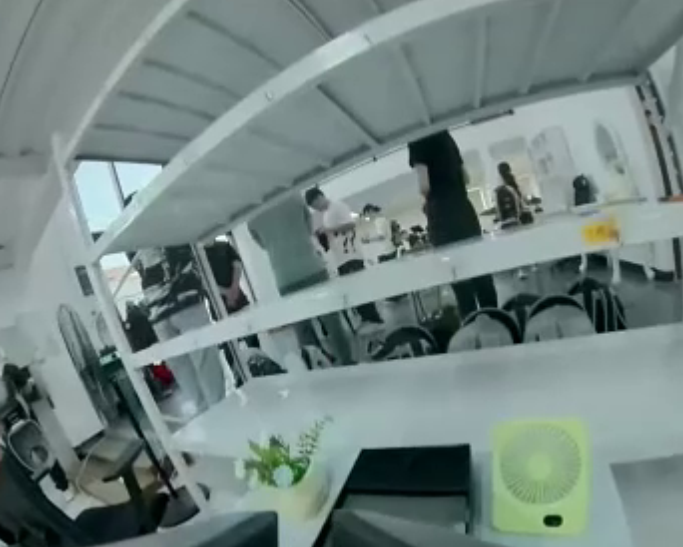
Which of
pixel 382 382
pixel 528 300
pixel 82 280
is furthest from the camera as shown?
pixel 82 280

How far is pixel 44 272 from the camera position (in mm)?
2869

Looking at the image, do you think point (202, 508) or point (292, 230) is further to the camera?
point (292, 230)

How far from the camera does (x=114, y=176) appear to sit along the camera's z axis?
437.5 centimetres

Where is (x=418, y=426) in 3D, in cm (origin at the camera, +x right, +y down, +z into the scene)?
(20.2, 36.7, 67.4)

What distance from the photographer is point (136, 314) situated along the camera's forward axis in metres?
3.628

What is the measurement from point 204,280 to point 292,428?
3.098 ft

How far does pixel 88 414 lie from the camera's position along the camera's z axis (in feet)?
8.327

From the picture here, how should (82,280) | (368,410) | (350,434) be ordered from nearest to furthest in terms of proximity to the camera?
(350,434), (368,410), (82,280)

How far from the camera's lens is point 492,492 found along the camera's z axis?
1.282 ft

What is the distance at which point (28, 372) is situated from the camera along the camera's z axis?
6.954 ft

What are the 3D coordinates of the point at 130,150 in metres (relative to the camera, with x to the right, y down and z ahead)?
(-0.867, -0.583, 1.131)

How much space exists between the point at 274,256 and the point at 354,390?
1234 millimetres

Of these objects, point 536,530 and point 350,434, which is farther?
point 350,434

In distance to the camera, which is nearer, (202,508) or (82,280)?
(202,508)

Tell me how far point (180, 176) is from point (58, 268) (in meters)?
4.065

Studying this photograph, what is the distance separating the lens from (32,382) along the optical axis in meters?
2.106

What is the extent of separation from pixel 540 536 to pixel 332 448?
0.506 metres

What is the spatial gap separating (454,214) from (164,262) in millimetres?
1745

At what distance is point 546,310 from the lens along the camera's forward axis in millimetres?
1123

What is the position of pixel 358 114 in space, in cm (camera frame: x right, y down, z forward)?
(5.2, -43.4, 82.6)

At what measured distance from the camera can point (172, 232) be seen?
113.0 centimetres

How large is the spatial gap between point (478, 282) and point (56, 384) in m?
4.212
